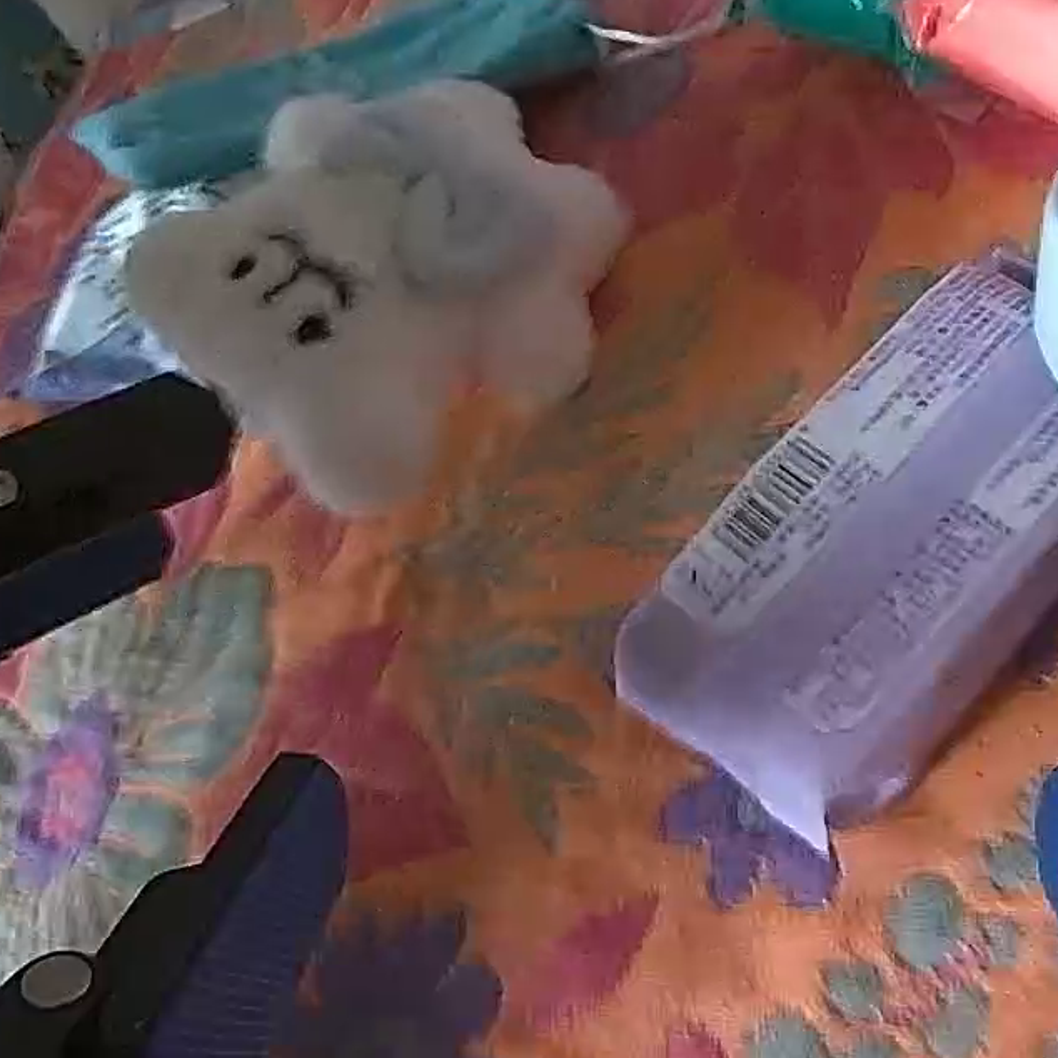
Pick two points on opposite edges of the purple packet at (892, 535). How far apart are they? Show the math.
Physical size ≈ 4.4 cm
Edges: (778, 440), (1023, 644)
Apparent size = √((1023 − 778)² + (644 − 440)²) = 319 px
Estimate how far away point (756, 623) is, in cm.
13.1
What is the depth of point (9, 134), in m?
0.482
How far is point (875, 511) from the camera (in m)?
0.134
